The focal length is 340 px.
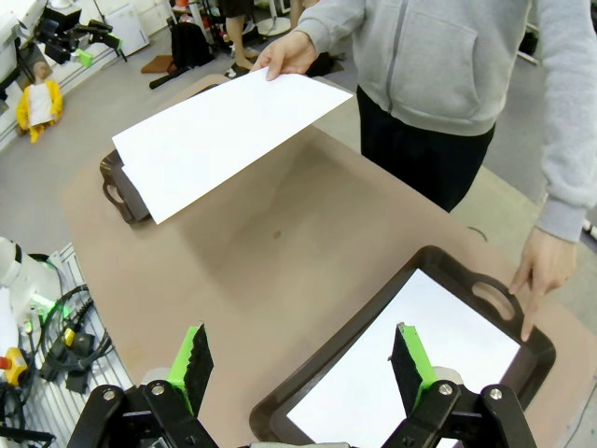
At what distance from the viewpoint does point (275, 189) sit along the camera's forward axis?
64.4 centimetres

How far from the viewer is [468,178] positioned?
0.782 metres

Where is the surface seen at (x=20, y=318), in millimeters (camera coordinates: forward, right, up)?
(646, -740, -223)

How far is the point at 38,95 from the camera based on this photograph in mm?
2668

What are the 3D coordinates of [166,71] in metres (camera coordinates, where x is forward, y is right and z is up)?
(2.839, -1.311, 1.592)

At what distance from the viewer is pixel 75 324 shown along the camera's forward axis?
0.633 meters

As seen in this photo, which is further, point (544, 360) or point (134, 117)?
point (134, 117)

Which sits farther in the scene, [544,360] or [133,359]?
[133,359]

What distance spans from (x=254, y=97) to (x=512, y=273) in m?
0.505

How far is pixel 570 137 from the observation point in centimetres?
30.6

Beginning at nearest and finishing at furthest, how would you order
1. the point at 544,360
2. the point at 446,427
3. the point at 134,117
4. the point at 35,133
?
the point at 446,427 < the point at 544,360 < the point at 134,117 < the point at 35,133

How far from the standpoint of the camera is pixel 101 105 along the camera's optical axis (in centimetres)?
279.0

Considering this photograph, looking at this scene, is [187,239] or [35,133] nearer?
[187,239]

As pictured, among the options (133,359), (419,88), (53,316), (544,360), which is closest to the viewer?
(544,360)

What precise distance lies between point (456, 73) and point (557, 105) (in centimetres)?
22.1

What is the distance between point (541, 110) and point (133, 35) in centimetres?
419.6

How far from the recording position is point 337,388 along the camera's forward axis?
43.6 cm

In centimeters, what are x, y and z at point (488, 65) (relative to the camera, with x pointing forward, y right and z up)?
(46.2, 32.2, 28.9)

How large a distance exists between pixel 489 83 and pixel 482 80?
0.016m

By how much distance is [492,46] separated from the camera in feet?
1.406

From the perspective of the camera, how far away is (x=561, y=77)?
0.988ft

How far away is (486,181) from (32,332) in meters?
2.023

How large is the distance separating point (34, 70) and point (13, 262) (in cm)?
361.2
